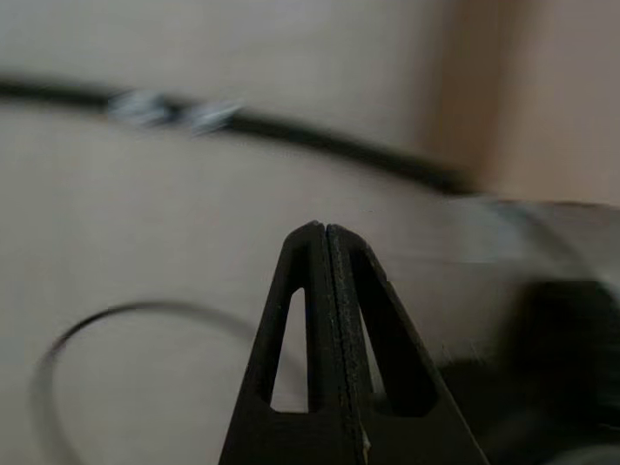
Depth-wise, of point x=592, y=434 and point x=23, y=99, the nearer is point x=592, y=434.
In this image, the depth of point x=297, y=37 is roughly 0.472 m.
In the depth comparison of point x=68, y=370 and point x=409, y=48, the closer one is point x=409, y=48.
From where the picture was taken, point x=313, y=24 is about 0.470 m away.
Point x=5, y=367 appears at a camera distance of 0.550 m.
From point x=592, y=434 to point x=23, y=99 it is 0.486 m.
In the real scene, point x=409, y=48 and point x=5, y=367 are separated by 0.493 m, point to point.
